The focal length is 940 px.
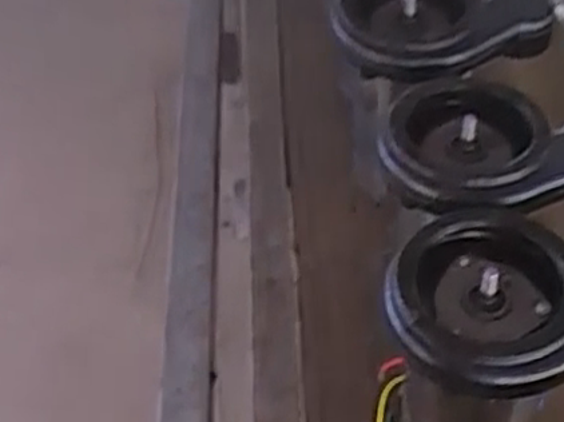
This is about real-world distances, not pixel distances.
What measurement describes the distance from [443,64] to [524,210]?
15.8 centimetres

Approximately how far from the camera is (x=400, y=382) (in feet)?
2.21

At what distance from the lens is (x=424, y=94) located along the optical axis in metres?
0.67

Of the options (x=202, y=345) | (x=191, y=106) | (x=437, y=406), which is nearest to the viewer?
(x=437, y=406)

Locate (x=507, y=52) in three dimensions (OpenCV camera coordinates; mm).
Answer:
(176, -124, 730)

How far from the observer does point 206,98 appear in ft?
2.99

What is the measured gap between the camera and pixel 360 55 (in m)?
0.69

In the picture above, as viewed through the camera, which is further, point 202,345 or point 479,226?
point 202,345

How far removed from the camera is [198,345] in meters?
0.74

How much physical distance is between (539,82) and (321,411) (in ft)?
1.05

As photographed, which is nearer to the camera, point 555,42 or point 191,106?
point 555,42

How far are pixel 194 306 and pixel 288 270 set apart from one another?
8.2 cm

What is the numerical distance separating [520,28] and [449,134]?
14.4 cm

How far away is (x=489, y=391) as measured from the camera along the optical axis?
50.8 centimetres

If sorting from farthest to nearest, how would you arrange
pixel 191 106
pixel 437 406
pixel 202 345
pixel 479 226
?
1. pixel 191 106
2. pixel 202 345
3. pixel 437 406
4. pixel 479 226

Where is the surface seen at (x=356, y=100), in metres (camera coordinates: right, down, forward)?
(0.071, -0.105, 0.902)

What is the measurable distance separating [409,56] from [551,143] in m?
0.14

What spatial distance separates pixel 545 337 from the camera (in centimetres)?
50.6

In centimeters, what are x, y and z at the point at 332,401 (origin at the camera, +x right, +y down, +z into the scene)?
(3.7, 14.2, 69.9)

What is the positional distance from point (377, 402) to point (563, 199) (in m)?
0.20

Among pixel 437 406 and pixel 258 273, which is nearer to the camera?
pixel 437 406

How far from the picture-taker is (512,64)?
73.4 cm

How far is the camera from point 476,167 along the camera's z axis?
2.030 ft
